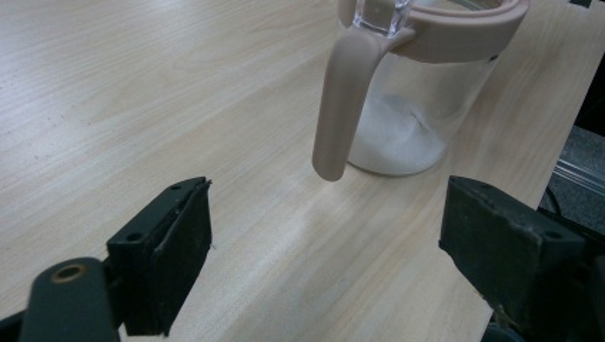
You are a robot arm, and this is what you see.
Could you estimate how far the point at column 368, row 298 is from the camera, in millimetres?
The camera is 135 mm from the point at column 368, row 298.
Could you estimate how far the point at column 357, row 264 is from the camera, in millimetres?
The camera is 145 mm from the point at column 357, row 264.
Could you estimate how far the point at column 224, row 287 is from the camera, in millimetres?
The camera is 134 mm from the point at column 224, row 287.
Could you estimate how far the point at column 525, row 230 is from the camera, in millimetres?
The camera is 63 mm from the point at column 525, row 230.
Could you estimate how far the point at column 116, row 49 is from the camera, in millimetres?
The camera is 250 mm from the point at column 116, row 49.
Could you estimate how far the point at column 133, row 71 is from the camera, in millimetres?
The camera is 231 mm from the point at column 133, row 71.
